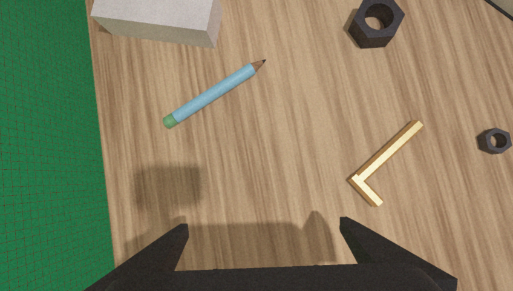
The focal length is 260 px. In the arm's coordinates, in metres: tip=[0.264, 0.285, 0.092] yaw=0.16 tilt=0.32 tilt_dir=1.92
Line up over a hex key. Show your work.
Hex key: pixel (380, 160)
Spot straight below the gripper: (266, 216)
Gap right in the image ≈ 0.085 m
Gap up in the image ≈ 0.037 m
Image right, in the arm's axes = (cos(yaw), sin(yaw)) = (cos(0.16), sin(0.16)) = (0.987, 0.159)
Image up, in the arm's axes = (-sin(yaw), cos(yaw)) = (-0.159, 0.987)
Move = gap right * image right + gap up * image up = 0.085 * (0.987, 0.159) + 0.037 * (-0.159, 0.987) = (0.078, 0.050) m
Target = tip + move = (0.264, 0.285) + (0.078, 0.050) = (0.342, 0.335) m
Distance to move = sqrt(0.078^2 + 0.050^2) = 0.093 m
Lined up already (within 0.02 m)? 0.093 >= 0.02, so no
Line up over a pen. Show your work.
Pen: pixel (212, 94)
Spot straight below the gripper: (266, 216)
Gap right in the image ≈ -0.037 m
Gap up in the image ≈ 0.095 m
Image right, in the arm's axes = (cos(yaw), sin(yaw)) = (cos(0.16), sin(0.16)) = (0.987, 0.159)
Image up, in the arm's axes = (-sin(yaw), cos(yaw)) = (-0.159, 0.987)
Move = gap right * image right + gap up * image up = -0.037 * (0.987, 0.159) + 0.095 * (-0.159, 0.987) = (-0.052, 0.088) m
Target = tip + move = (0.264, 0.285) + (-0.052, 0.088) = (0.212, 0.373) m
Distance to move = sqrt((-0.052)^2 + 0.088^2) = 0.102 m
Lined up already (within 0.02 m)? 0.102 >= 0.02, so no
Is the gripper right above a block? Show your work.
Block: pixel (162, 20)
Spot straight below the gripper: (266, 216)
Gap right in the image ≈ -0.069 m
Gap up in the image ≈ 0.149 m
Image right, in the arm's axes = (cos(yaw), sin(yaw)) = (cos(0.16), sin(0.16)) = (0.987, 0.159)
Image up, in the arm's axes = (-sin(yaw), cos(yaw)) = (-0.159, 0.987)
Move = gap right * image right + gap up * image up = -0.069 * (0.987, 0.159) + 0.149 * (-0.159, 0.987) = (-0.092, 0.136) m
Target = tip + move = (0.264, 0.285) + (-0.092, 0.136) = (0.172, 0.421) m
Distance to move = sqrt((-0.092)^2 + 0.136^2) = 0.164 m
Lined up (within 0.02 m)? 0.164 >= 0.02, so no
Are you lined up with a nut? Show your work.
Nut: pixel (500, 138)
Spot straight below the gripper: (266, 216)
Gap right in the image ≈ 0.171 m
Gap up in the image ≈ 0.049 m
Image right, in the arm's axes = (cos(yaw), sin(yaw)) = (cos(0.16), sin(0.16)) = (0.987, 0.159)
Image up, in the arm's axes = (-sin(yaw), cos(yaw)) = (-0.159, 0.987)
Move = gap right * image right + gap up * image up = 0.171 * (0.987, 0.159) + 0.049 * (-0.159, 0.987) = (0.161, 0.076) m
Target = tip + move = (0.264, 0.285) + (0.161, 0.076) = (0.425, 0.361) m
Distance to move = sqrt(0.161^2 + 0.076^2) = 0.178 m
Lined up (within 0.02 m)? 0.178 >= 0.02, so no
